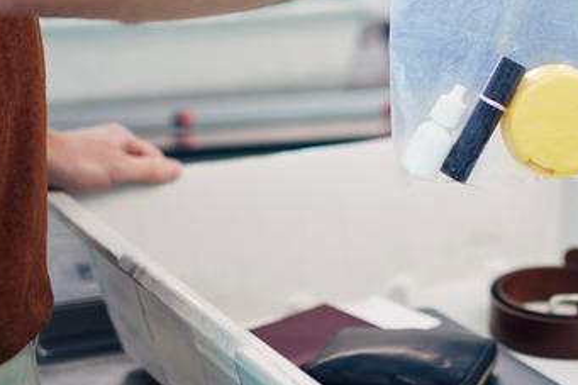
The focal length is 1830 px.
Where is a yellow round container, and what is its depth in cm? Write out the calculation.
Location: (558, 121)
Edge pixels: (543, 173), (573, 68)
Size in the image = √((573 − 543)² + (173 − 68)²) = 109 px
Real size ≈ 7.2 cm
Distance from the camera = focal length × real size ÷ size in the image = 1830 × 7.2 ÷ 109 = 120.9 cm
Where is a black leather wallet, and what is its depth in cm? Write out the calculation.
Location: (411, 368)
Edge pixels: (305, 363), (489, 377)
Size in the image = √((489 − 305)² + (377 − 363)²) = 185 px
Real size ≈ 12.3 cm
Distance from the camera = focal length × real size ÷ size in the image = 1830 × 12.3 ÷ 185 = 121.7 cm
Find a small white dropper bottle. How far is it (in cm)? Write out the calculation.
Location: (434, 136)
Edge pixels: (412, 175), (461, 87)
Size in the image = √((461 − 412)² + (175 − 87)²) = 101 px
Real size ≈ 6.7 cm
Distance from the camera = focal length × real size ÷ size in the image = 1830 × 6.7 ÷ 101 = 121.4 cm
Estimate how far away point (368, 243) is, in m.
1.581
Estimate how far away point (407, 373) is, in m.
1.214
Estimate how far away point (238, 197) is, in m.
1.524
